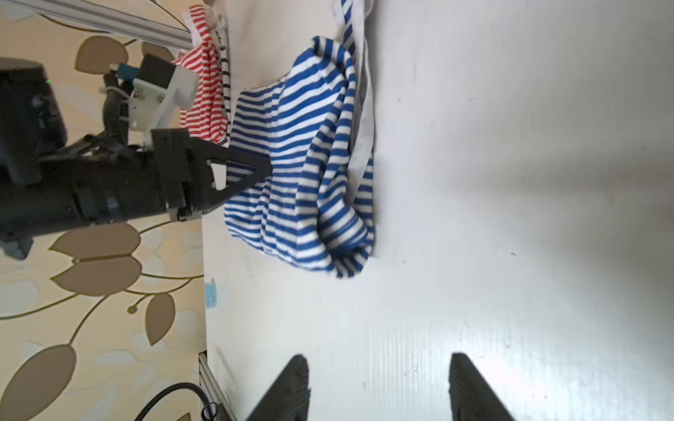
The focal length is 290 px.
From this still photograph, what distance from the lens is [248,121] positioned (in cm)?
35.1

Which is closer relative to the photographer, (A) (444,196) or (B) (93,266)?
(A) (444,196)

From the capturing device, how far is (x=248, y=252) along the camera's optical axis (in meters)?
0.448

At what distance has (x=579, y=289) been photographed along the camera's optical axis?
104 millimetres

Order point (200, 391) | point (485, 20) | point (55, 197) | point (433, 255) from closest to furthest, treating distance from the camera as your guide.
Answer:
point (485, 20) < point (433, 255) < point (55, 197) < point (200, 391)

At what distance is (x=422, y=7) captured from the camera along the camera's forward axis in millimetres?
164

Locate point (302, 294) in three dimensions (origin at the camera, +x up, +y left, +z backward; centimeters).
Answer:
(-8.1, 3.2, -30.6)

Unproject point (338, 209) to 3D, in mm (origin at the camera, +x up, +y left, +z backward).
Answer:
(0, -3, -202)

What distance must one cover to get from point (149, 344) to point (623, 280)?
0.905m

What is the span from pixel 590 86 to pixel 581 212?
0.046 m

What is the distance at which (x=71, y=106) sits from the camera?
2.230ft

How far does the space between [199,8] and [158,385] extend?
78.2 cm

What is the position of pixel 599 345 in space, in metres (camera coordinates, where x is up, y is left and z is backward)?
(-0.049, -0.102, -0.099)

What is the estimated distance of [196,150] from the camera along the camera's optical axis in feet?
0.962

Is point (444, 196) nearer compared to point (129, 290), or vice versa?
point (444, 196)

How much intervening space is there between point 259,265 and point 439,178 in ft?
1.032

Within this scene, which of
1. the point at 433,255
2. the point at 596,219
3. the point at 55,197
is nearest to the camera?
the point at 596,219

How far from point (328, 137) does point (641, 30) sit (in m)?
0.173

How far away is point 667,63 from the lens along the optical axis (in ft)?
0.263

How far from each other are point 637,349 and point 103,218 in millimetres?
347

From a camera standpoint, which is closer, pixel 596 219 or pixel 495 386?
pixel 596 219

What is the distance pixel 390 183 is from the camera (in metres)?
0.191

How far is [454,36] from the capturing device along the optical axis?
14.6cm
